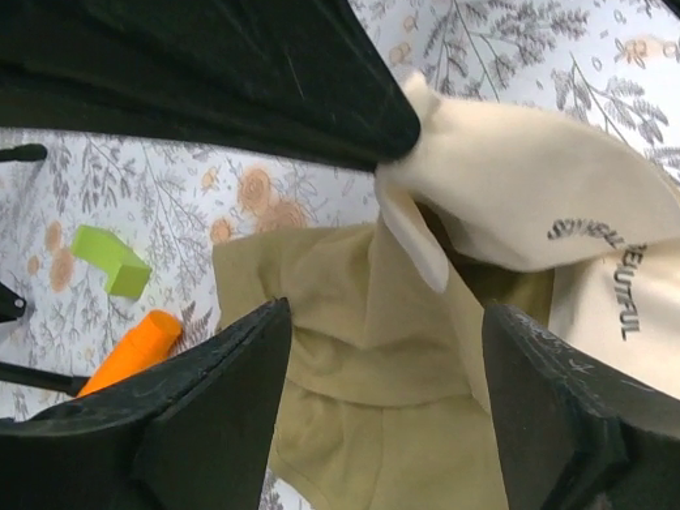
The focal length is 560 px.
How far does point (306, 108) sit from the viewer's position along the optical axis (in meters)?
0.097

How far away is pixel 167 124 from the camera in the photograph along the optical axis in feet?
0.309

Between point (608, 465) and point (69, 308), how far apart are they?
50.5 centimetres

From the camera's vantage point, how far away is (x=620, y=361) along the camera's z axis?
21.7 cm

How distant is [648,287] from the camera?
0.214m

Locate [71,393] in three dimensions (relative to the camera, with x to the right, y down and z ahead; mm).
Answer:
(-195, 101, 428)

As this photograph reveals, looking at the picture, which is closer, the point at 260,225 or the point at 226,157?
the point at 260,225

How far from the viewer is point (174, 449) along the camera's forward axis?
0.255 ft

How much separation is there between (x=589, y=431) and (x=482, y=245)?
0.107m

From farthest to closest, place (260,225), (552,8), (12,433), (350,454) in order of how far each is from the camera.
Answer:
(260,225) > (350,454) > (552,8) > (12,433)

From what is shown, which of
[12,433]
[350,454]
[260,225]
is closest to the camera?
[12,433]

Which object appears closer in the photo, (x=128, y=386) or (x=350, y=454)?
(x=128, y=386)

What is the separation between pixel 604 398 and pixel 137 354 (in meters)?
0.349

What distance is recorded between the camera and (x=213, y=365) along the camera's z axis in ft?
0.323

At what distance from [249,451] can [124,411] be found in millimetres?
44

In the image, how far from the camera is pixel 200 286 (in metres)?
0.393

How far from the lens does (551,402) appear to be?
83 mm

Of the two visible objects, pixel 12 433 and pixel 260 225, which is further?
pixel 260 225

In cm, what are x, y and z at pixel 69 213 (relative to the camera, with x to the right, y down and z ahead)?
(-24.2, -3.8, 52.6)

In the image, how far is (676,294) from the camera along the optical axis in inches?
8.17

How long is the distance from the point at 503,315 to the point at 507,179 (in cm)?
3.4

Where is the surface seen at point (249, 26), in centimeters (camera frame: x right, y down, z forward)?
(-1.4, -3.7, 9.2)

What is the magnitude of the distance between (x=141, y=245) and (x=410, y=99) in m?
0.369
